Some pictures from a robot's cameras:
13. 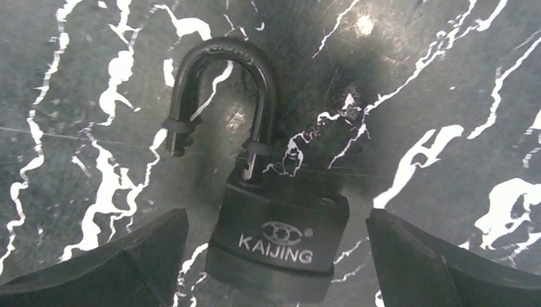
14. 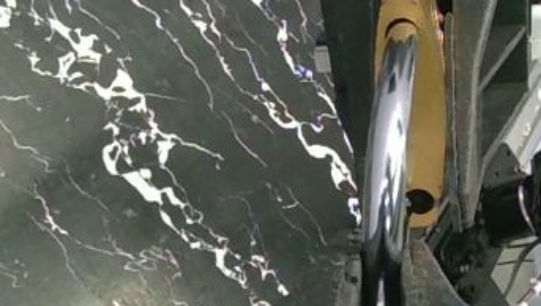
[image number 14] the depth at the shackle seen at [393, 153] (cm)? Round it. approximately 13cm
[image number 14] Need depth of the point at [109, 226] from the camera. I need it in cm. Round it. approximately 45cm
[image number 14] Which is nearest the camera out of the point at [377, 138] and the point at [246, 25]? the point at [377, 138]
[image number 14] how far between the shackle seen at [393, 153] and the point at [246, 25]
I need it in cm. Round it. approximately 45cm
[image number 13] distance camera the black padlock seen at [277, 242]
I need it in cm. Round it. approximately 14cm
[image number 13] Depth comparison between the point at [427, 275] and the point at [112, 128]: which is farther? the point at [112, 128]
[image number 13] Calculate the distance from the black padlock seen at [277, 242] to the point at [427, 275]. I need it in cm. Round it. approximately 7cm
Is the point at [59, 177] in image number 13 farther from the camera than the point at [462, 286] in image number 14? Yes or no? no
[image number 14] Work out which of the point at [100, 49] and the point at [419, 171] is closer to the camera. the point at [419, 171]
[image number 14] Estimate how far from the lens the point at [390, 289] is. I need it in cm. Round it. approximately 13cm
